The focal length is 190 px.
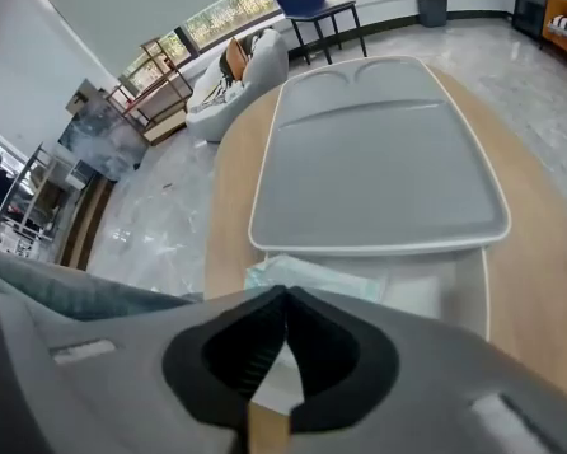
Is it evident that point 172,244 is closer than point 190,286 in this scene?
No

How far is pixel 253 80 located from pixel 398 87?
1.02 meters

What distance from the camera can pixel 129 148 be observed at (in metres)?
1.60

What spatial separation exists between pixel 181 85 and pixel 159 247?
1.60m

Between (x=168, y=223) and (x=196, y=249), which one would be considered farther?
(x=168, y=223)

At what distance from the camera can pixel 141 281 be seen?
1066 mm

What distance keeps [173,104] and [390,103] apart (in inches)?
89.61

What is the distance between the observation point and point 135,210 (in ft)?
4.60

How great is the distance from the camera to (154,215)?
1252 millimetres

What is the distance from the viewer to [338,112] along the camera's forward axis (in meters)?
0.18

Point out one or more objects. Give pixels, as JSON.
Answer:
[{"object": "box", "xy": [450, 277]}]

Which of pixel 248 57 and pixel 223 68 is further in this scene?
pixel 223 68

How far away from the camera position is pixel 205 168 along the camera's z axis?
1.21m

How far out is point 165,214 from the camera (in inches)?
47.15

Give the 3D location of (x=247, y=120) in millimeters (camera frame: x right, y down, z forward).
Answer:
(-86, -247, 398)

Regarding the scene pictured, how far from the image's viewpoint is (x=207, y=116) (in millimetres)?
979

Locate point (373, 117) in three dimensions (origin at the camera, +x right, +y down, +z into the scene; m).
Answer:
(0.088, -0.103, 0.156)

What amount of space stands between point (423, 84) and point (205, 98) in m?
1.58
